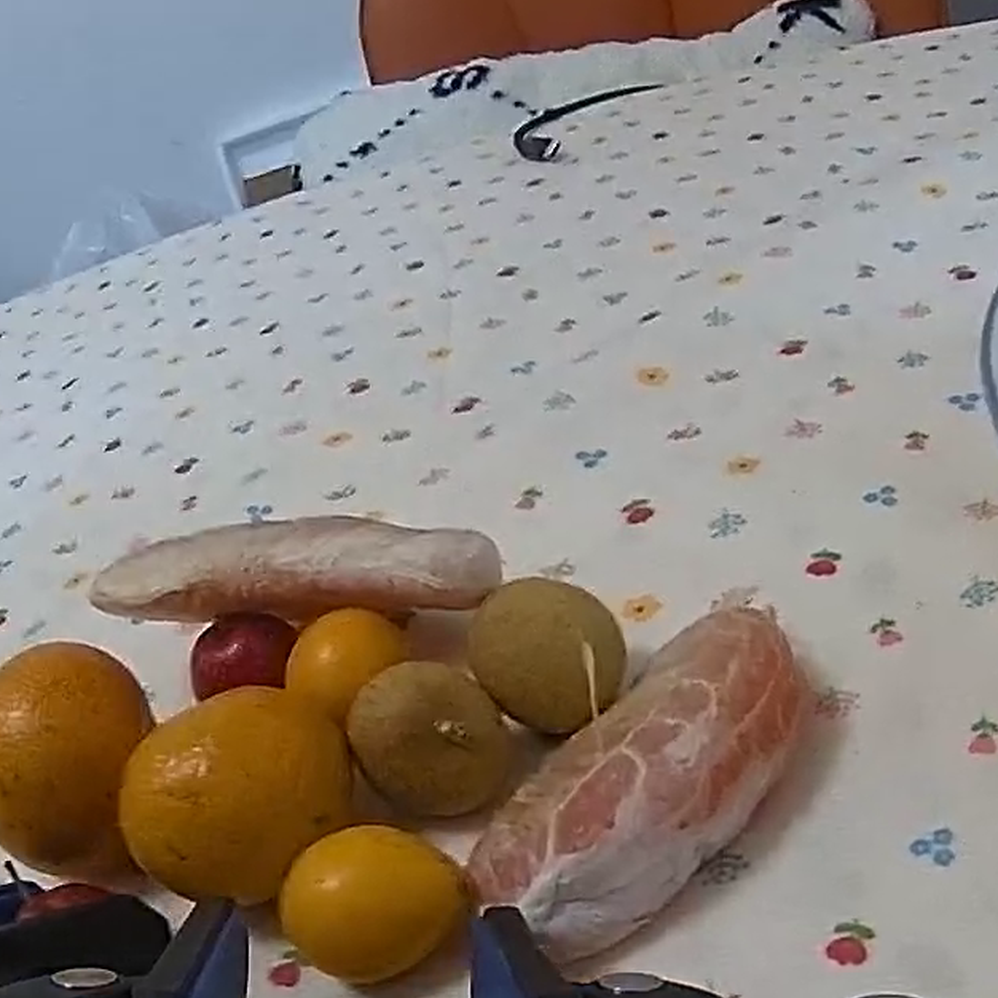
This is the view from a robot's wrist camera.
Input: In which horizontal direction must the small yellow fruit at 348,646 be translated to be centred in the frame?
Output: right
Input: For grasp planning: is the width of the yellow citrus fruit at 241,783 more than 6 cm?
Output: nope
Input: Would the yellow citrus fruit at 241,783 have to shift to the right or to the left to be centred horizontally in the shot?
Output: right
